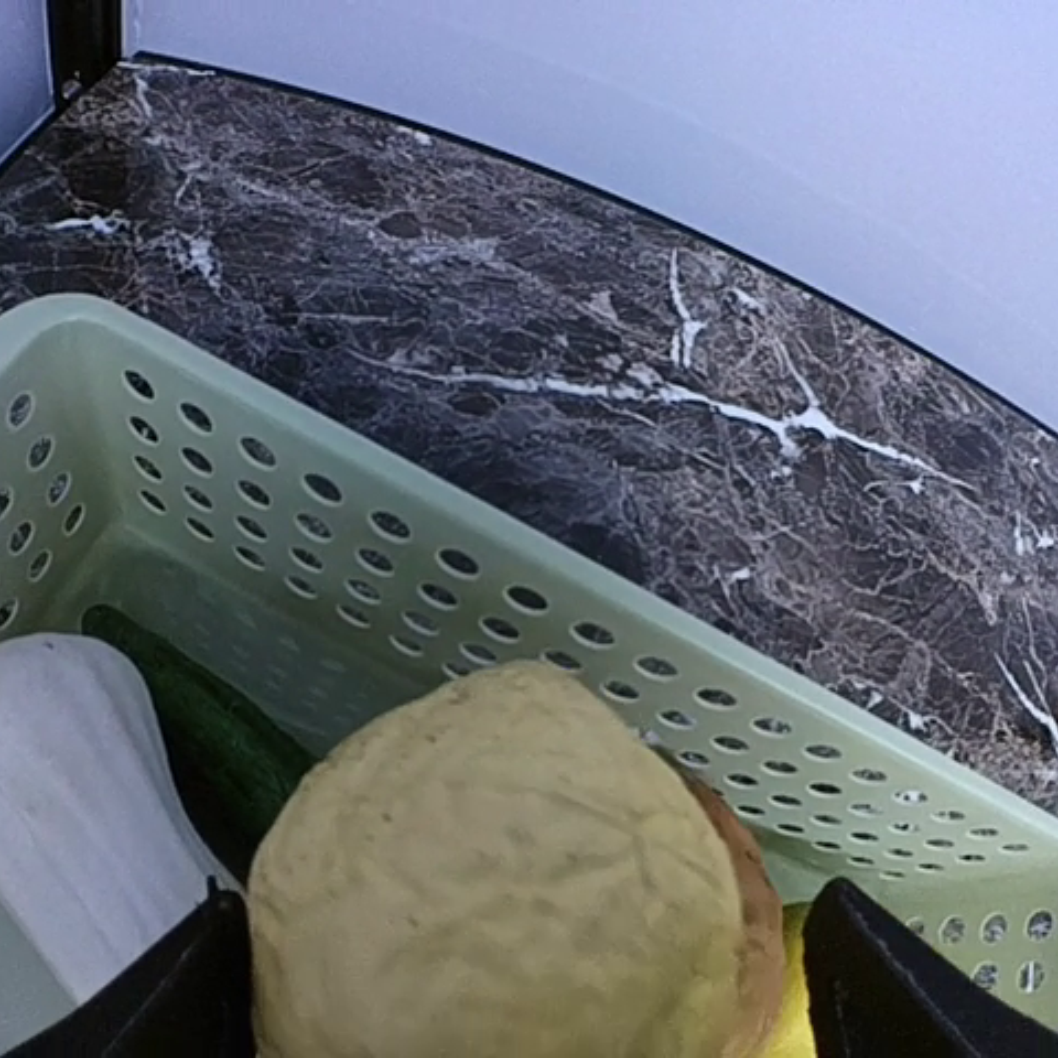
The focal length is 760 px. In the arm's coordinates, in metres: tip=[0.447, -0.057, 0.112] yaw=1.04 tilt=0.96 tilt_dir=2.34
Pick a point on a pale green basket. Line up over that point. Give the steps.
Pale green basket: pixel (87, 461)
Going straight down, the gripper lands at: (534, 931)
Offset right in the picture ≈ -0.088 m
Offset up in the picture ≈ 0.095 m
Picture right, in the arm's axes = (cos(yaw), sin(yaw)) = (cos(1.04), sin(1.04)) = (0.506, 0.862)
Picture up, in the arm's axes = (-sin(yaw), cos(yaw)) = (-0.862, 0.506)
Move = offset right · picture right + offset up · picture up = -0.088 · (0.506, 0.862) + 0.095 · (-0.862, 0.506) = (-0.126, -0.028) m
Goal = tip + move = (0.447, -0.057) + (-0.126, -0.028) = (0.321, -0.085) m
Distance to move = √((-0.126)² + (-0.028)²) = 0.129 m
Lined up before the move (within 0.02 m)? 0.129 ≥ 0.02, so no
